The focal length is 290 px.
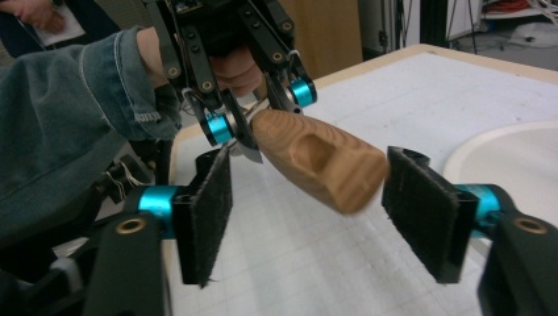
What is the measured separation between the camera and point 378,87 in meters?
0.483

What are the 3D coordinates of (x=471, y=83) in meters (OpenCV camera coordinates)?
(0.282, -0.108, 0.416)

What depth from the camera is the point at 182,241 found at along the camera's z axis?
0.231 ft

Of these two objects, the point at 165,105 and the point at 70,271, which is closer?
the point at 70,271

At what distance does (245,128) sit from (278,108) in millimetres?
23

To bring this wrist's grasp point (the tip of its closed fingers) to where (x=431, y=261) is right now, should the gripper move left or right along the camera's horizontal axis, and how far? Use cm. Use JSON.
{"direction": "right", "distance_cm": 3.3}

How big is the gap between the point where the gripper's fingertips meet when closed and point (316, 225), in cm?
17.3

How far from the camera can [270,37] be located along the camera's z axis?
0.549 feet

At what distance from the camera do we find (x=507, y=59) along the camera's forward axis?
1.805 m

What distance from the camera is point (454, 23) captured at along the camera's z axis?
6.696 ft

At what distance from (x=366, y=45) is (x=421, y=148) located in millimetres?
2153

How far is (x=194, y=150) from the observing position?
1.550 ft

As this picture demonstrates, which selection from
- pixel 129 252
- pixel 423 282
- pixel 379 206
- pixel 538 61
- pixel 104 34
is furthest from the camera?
pixel 538 61

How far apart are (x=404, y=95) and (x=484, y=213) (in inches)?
15.99

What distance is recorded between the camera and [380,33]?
202.0 centimetres

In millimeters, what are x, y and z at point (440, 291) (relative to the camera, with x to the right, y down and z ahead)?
(111, 93, 196)

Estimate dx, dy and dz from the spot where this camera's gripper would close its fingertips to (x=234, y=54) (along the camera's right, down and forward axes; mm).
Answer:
(-41, -80, 92)

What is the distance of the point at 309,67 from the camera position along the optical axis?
1879 millimetres

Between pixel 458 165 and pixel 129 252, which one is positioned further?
pixel 458 165

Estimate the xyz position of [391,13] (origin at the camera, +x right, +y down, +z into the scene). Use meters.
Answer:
(0.738, -0.944, 1.871)

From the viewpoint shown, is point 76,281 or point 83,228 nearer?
point 76,281

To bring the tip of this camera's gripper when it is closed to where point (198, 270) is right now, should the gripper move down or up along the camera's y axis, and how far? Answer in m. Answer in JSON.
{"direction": "down", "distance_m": 0.022}

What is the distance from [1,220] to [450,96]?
0.558m

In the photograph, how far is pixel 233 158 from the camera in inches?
16.38

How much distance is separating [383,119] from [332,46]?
1.604m

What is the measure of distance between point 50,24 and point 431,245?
1.609m

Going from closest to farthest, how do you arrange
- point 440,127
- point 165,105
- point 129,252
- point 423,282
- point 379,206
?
1. point 129,252
2. point 423,282
3. point 379,206
4. point 165,105
5. point 440,127
